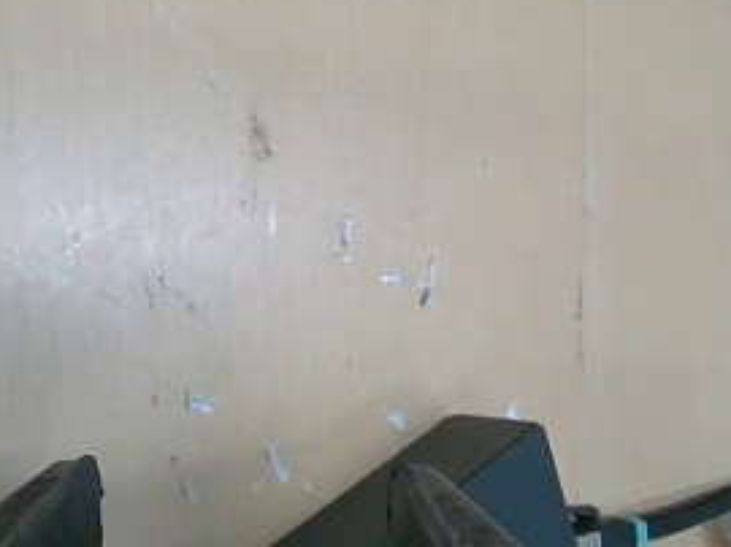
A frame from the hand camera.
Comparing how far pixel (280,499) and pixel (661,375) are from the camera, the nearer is pixel (280,499).
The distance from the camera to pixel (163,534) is 185 mm.
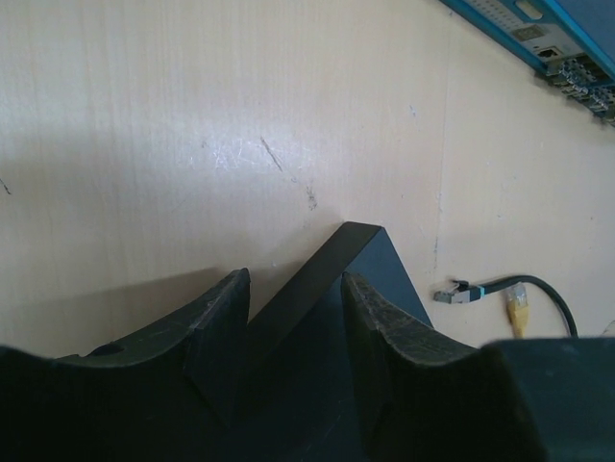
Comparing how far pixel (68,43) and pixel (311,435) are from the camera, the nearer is pixel (68,43).
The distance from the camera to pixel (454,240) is 247 mm.
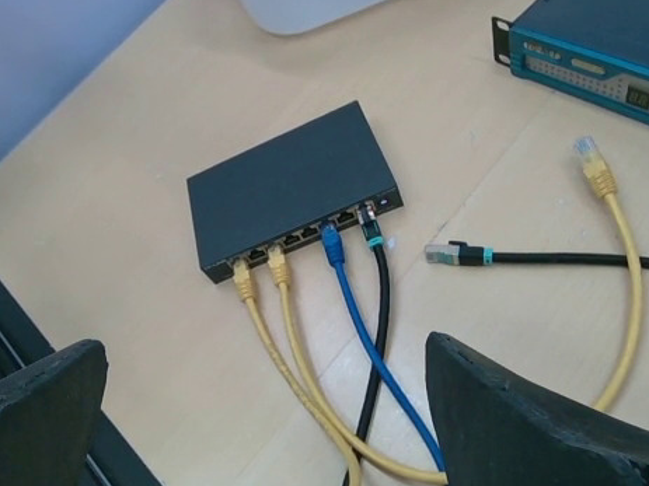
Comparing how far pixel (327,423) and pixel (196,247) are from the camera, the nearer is pixel (327,423).
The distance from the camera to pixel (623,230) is 336 mm.
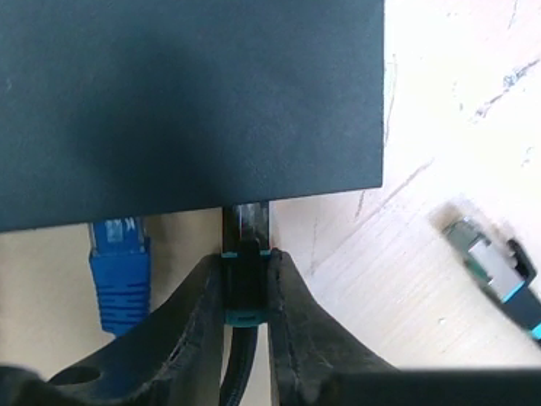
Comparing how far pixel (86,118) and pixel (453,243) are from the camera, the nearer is pixel (86,118).
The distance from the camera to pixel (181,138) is 115 mm.
